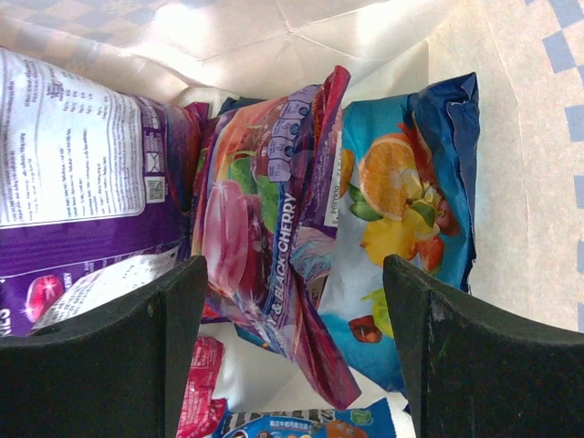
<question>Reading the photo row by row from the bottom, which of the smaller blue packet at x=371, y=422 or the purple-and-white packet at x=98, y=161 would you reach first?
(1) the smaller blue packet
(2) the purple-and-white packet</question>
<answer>(1)</answer>
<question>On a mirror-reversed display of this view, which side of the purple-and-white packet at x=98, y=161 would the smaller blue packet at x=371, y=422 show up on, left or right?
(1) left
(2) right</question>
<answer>(1)</answer>
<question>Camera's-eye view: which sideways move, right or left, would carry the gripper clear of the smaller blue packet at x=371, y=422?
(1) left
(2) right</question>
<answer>(1)</answer>
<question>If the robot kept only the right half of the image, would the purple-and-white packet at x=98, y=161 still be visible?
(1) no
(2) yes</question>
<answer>(1)</answer>
